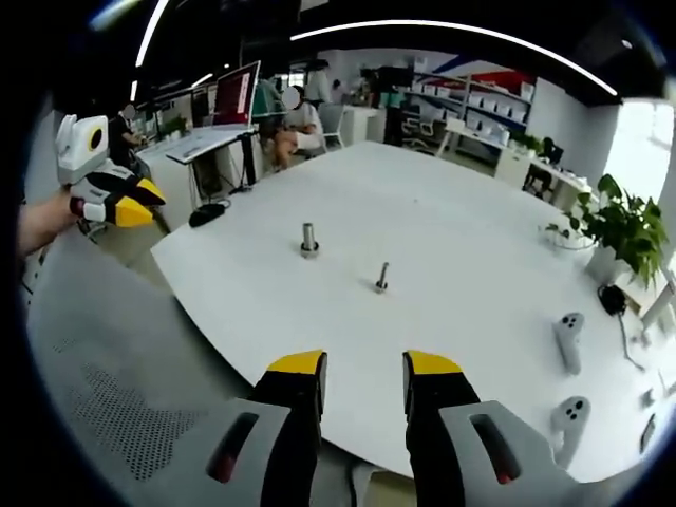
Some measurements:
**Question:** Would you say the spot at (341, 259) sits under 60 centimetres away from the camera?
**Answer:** yep

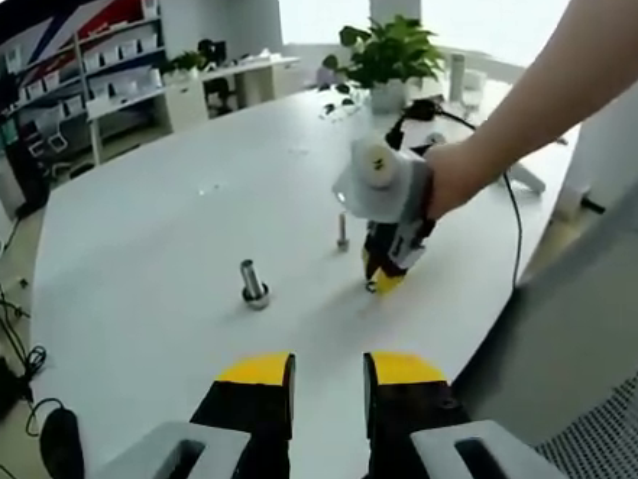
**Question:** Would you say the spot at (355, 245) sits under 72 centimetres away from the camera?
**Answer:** yep

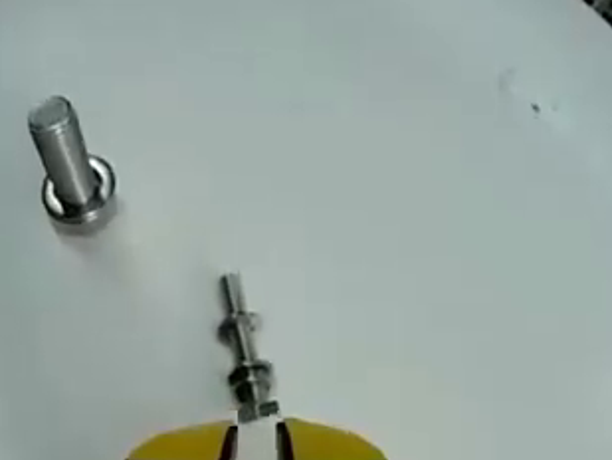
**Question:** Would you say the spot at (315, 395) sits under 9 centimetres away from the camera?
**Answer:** nope

